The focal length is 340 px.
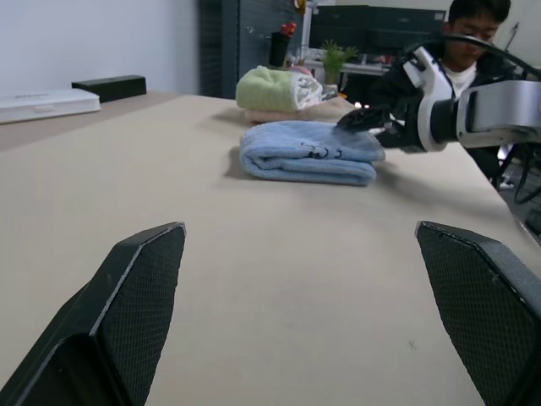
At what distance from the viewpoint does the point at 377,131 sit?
1.372 ft

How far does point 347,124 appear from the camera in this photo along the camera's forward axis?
42.2 centimetres

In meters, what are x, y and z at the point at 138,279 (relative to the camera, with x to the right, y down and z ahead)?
(-0.028, 0.016, 0.071)

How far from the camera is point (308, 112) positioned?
0.560 meters

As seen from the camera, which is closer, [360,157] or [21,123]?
[360,157]

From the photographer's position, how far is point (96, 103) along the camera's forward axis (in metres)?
0.620

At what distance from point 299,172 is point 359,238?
132 millimetres

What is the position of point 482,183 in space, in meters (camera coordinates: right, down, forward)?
(0.265, -0.026, 0.410)

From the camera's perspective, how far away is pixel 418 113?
0.356 meters

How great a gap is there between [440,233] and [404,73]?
0.364 m

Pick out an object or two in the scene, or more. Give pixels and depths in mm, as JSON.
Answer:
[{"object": "person", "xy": [474, 30], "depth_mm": 1018}, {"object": "towel", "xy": [306, 152], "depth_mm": 381}]

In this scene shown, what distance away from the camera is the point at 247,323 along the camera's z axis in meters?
0.183

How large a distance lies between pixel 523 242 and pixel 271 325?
0.254m

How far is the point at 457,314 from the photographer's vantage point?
0.263 ft

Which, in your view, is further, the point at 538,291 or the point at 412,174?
the point at 412,174

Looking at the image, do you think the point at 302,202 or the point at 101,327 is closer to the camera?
the point at 101,327

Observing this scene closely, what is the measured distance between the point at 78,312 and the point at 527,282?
0.278 feet

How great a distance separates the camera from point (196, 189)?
1.113ft
